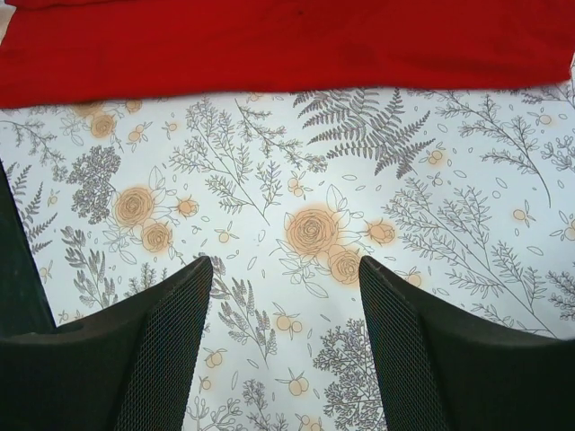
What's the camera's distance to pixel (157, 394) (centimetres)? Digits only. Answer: 9.0
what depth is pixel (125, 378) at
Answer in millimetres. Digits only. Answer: 73
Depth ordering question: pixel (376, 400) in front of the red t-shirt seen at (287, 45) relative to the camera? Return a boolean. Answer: True
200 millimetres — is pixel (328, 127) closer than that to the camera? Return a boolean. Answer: False
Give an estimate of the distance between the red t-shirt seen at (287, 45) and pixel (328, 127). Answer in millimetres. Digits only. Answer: 103
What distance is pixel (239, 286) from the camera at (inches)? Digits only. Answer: 11.5
